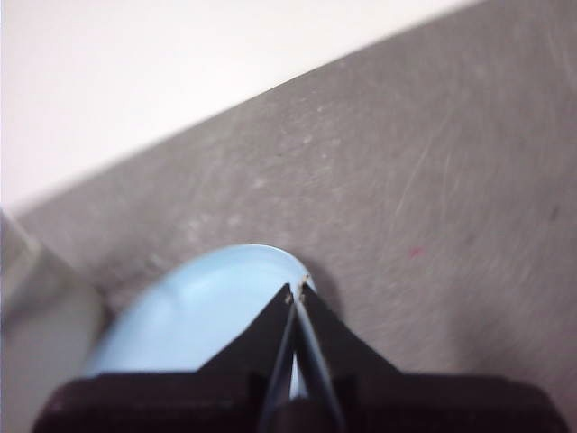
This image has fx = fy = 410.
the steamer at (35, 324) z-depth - 30 cm
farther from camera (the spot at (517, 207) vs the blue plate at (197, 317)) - The blue plate at (197, 317)
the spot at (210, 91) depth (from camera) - 77 cm
